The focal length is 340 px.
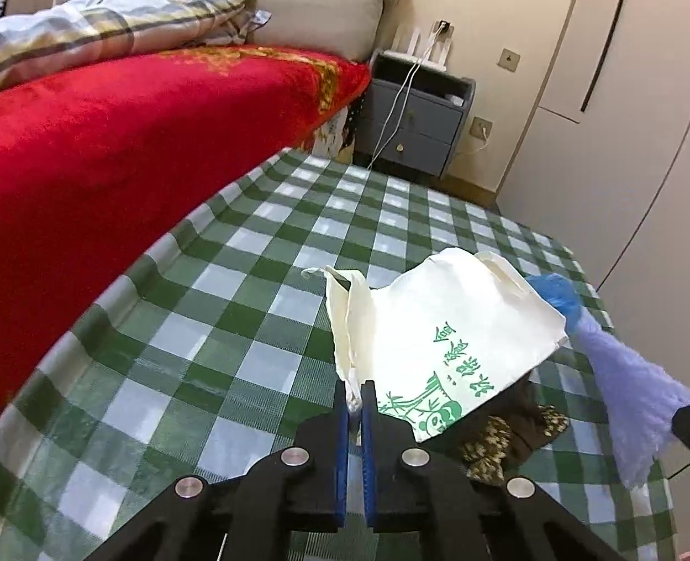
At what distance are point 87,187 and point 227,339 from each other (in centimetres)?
13.2

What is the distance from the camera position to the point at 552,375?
0.775 ft

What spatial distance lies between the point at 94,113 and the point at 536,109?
1.472m

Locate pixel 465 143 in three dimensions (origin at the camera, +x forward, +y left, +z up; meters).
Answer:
(1.310, -0.511, 0.593)

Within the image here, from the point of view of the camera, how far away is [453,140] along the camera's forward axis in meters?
1.000

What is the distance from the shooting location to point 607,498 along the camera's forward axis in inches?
5.83

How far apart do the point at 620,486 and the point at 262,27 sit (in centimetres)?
129.8

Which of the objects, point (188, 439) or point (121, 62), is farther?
point (121, 62)

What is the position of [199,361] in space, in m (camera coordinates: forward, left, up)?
(0.180, 0.085, -0.045)

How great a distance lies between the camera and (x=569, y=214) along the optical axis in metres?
0.774

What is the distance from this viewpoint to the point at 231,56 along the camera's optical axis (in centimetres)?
50.1

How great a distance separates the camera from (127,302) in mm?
191

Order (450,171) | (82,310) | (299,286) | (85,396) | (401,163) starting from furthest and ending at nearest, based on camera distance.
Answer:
(450,171), (401,163), (299,286), (82,310), (85,396)

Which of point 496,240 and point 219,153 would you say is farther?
point 496,240

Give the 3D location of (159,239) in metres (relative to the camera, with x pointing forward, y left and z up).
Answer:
(0.231, 0.141, 0.033)

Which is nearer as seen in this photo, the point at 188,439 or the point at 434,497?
the point at 434,497

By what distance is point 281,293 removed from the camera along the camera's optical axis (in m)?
0.241

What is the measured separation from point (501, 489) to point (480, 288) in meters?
0.107

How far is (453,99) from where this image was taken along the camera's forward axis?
0.995m

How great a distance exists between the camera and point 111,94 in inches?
7.52

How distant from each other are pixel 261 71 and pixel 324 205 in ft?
0.784

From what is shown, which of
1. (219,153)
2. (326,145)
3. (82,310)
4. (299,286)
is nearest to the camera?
(82,310)

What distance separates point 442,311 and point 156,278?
0.194 m
